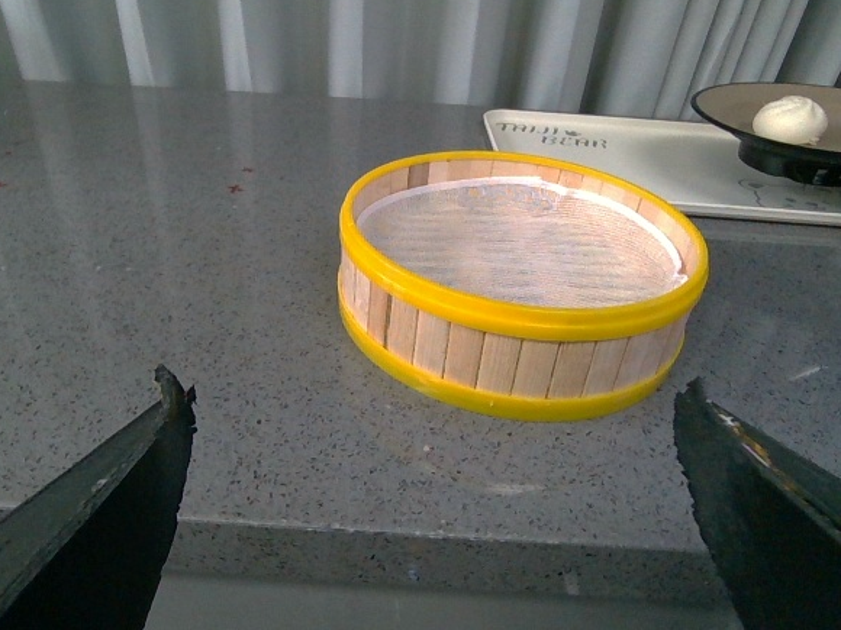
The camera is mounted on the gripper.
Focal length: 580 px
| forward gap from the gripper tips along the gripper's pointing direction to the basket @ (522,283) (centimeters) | 24.0 |
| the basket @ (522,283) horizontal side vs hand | right |
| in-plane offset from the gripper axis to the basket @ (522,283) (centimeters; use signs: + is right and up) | [8.4, -10.8] |
